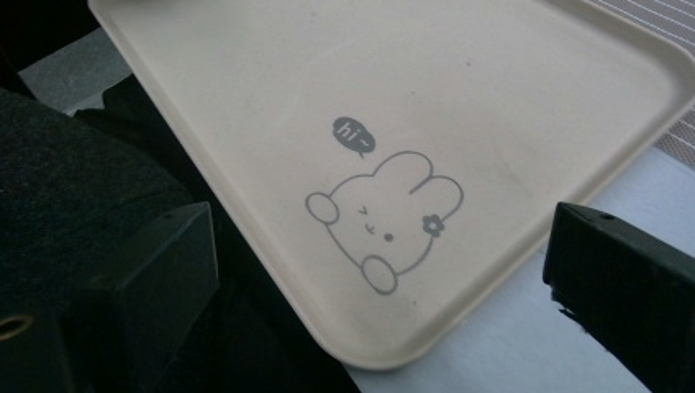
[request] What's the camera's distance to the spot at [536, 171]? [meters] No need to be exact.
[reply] Roughly 0.19 m.
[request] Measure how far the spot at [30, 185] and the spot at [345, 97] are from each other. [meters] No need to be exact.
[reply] Roughly 0.20 m.
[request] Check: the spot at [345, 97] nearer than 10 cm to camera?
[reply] No.
